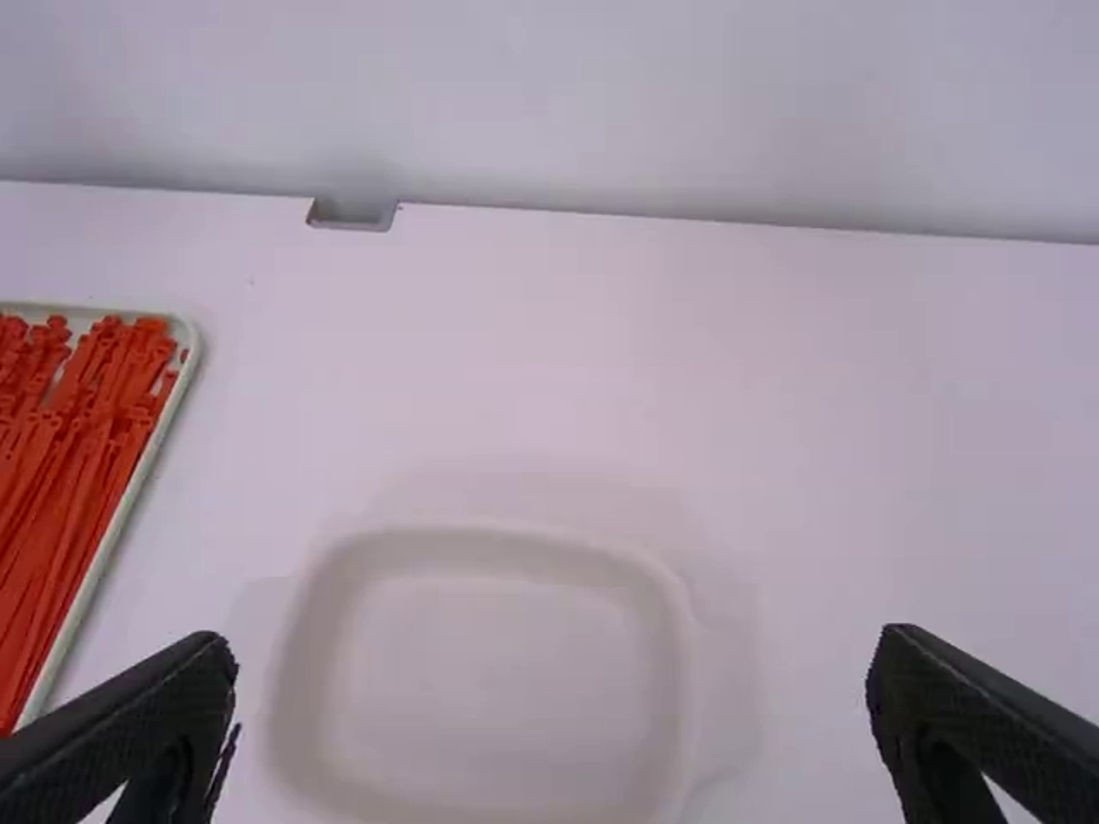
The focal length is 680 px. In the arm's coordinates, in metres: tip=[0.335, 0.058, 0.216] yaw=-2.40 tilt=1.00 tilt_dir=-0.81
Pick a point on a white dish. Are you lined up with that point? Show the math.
White dish: pixel (497, 663)
Where the gripper would land if it went straight down: (569, 780)
Offset right in the picture ≈ -0.036 m
Offset up in the picture ≈ 0.052 m
Picture right, in the arm's axes = (cos(yaw), sin(yaw)) = (cos(-2.40), sin(-2.40)) = (-0.737, -0.675)
Picture up, in the arm's axes = (-sin(yaw), cos(yaw)) = (0.675, -0.737)
Move = offset right * picture right + offset up * picture up = -0.036 * (-0.737, -0.675) + 0.052 * (0.675, -0.737) = (0.062, -0.014) m
New position = tip + move = (0.335, 0.058) + (0.062, -0.014) = (0.397, 0.044) m
Length of the move = sqrt(0.062^2 + (-0.014)^2) = 0.064 m
Lined up (within 0.02 m)? 0.064 >= 0.02, so no
